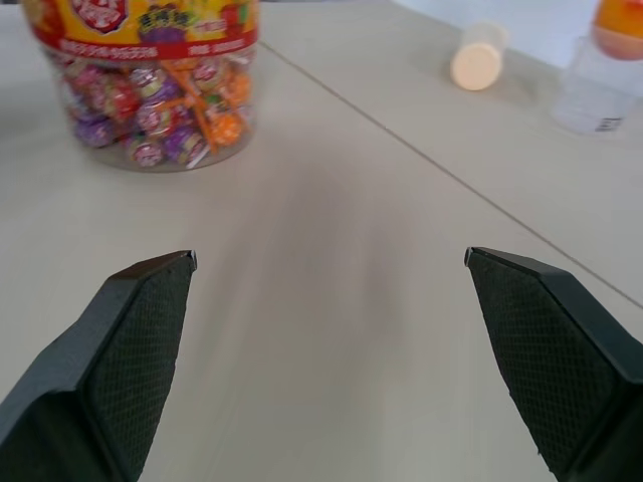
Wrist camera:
what depth is pixel (x=145, y=441) at
A. 2.8 in B. 4.4 in
Answer: A
How far away from the viewer does pixel (x=504, y=234) sit?
A. 10.0 in B. 5.3 in
Answer: A
Would you say pixel (x=101, y=118) lies more than 14 in from where the camera is?
A. No B. Yes
Answer: A
camera-to-pixel (x=87, y=49) minus camera-to-pixel (x=563, y=463)?
A. 6.1 in B. 9.7 in
Answer: A
Camera distance of pixel (x=411, y=158)?
A. 12.3 in B. 8.1 in
Answer: A
I want to know how far pixel (x=597, y=278) is from the camera.
A. 4.2 in B. 2.0 in C. 9.1 in
Answer: C
